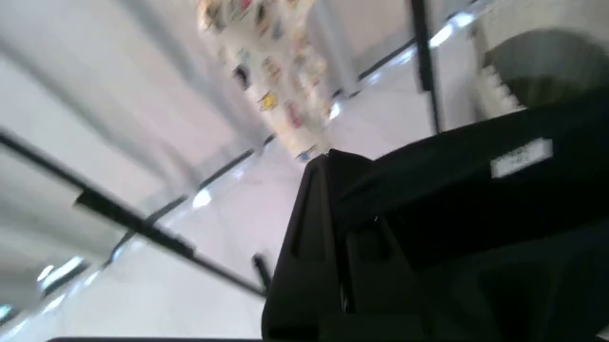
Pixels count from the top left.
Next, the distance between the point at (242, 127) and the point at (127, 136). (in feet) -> 1.6
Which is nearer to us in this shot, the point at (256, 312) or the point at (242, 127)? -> point at (256, 312)
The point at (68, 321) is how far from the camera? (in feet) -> 4.6
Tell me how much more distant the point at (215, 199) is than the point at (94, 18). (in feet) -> 1.7
